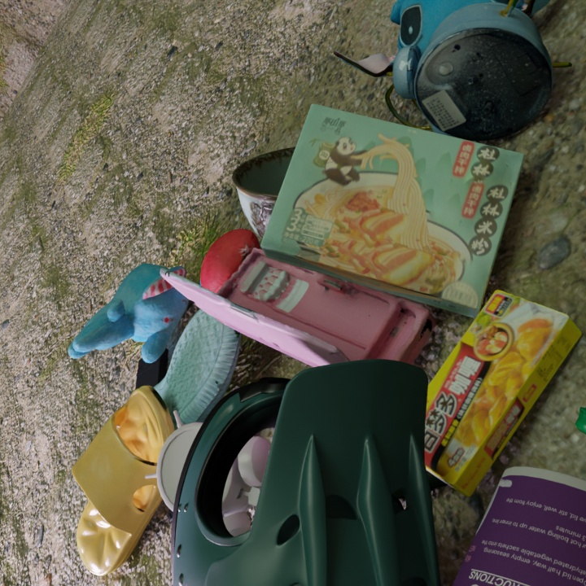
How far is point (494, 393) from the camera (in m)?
0.556
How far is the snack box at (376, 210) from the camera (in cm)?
65.1
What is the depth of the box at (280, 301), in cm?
68.6
